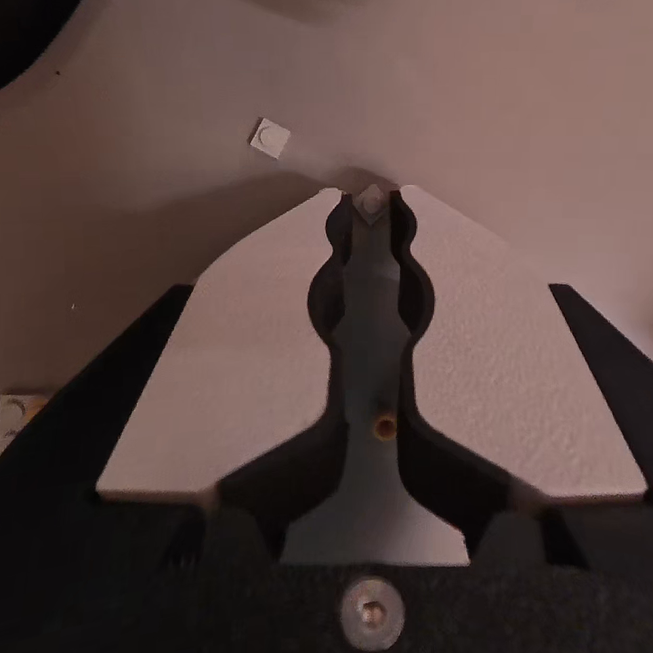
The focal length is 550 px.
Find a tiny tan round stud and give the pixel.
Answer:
(384, 428)

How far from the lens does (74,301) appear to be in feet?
0.495

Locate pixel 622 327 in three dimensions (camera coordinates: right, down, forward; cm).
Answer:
(8.3, -0.1, 14.8)

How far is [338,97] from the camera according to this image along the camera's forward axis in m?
0.139

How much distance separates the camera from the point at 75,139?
5.63 inches

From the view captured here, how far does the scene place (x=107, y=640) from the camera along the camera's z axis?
0.182 ft

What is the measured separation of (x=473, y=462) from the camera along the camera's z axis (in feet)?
0.226

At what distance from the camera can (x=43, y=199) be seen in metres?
0.146

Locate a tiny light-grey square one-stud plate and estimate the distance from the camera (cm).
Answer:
[369, 205], 14.0 cm

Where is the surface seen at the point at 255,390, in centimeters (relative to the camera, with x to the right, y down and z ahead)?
(-0.9, 0.8, 8.0)

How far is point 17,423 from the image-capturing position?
6.03 inches

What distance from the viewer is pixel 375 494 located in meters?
0.159
